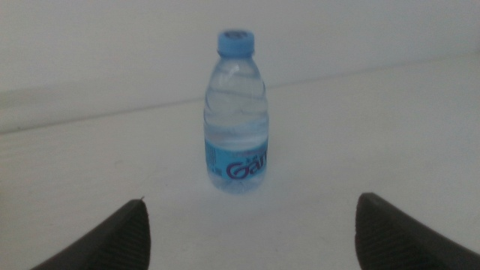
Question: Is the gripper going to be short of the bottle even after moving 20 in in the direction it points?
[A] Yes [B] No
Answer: B

